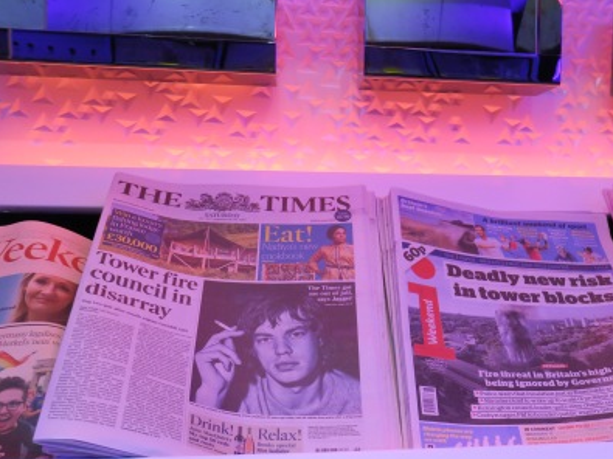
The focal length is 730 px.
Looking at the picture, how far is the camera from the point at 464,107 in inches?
49.6

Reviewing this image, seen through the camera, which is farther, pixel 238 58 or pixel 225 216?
pixel 238 58

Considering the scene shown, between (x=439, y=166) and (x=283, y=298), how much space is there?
25.7 inches

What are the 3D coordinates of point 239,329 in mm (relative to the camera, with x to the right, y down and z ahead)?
(-58, 88, 647)

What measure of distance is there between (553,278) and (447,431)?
0.26m

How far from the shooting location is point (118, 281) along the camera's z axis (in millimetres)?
661

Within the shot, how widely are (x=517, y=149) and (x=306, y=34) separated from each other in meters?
0.41

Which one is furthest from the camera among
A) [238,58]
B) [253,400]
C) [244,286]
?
[238,58]

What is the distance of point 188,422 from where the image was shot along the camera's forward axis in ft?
1.81

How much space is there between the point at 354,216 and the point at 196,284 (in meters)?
0.20

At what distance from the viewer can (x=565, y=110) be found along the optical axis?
126 centimetres

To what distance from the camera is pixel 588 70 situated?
1.26 m

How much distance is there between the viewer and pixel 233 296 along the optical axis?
0.69 m

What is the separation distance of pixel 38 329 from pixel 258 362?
19 centimetres

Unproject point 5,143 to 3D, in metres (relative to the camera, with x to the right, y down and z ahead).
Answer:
(-0.47, -0.13, 1.23)

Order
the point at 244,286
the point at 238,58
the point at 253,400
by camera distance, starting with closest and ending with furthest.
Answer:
the point at 253,400 < the point at 244,286 < the point at 238,58

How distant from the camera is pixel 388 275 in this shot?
0.72 meters

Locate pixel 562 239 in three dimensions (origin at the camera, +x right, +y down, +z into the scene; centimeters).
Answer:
(29, 1, 80)

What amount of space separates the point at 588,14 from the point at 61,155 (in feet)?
3.02

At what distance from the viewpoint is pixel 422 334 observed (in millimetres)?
645

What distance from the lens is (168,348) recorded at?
0.61 meters

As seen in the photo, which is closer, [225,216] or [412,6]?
[225,216]

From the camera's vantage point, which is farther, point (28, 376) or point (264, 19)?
point (264, 19)
